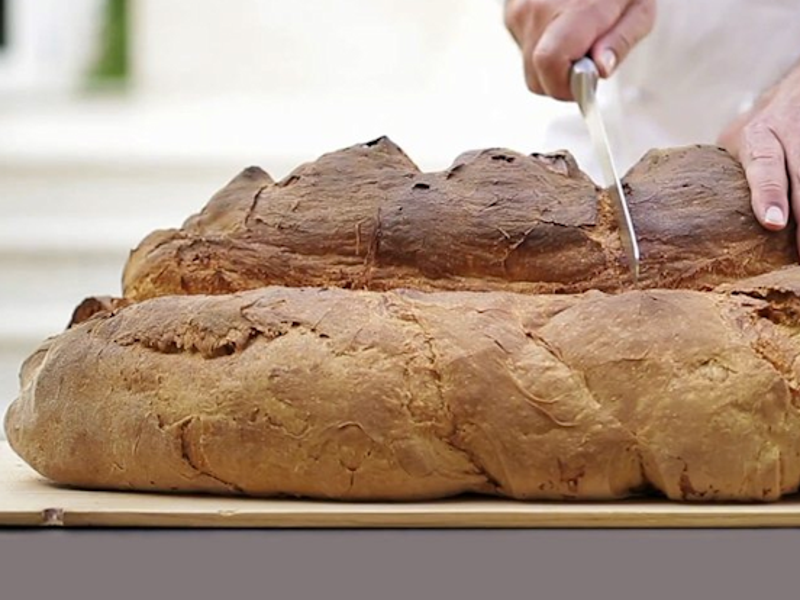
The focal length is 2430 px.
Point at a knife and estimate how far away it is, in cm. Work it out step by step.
Location: (602, 150)
Edges: (578, 63), (636, 280)
Apparent size = √((636 - 578)² + (280 - 63)²) = 225 px
Actual size ≈ 17.7 cm
Depth = focal length · actual size / apparent size = 2430 · 17.7 / 225 = 191.2 cm
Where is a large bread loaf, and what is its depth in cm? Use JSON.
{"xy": [507, 226], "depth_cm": 173.5}
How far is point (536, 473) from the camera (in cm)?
158.8
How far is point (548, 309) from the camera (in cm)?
164.0
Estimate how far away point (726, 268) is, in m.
1.744
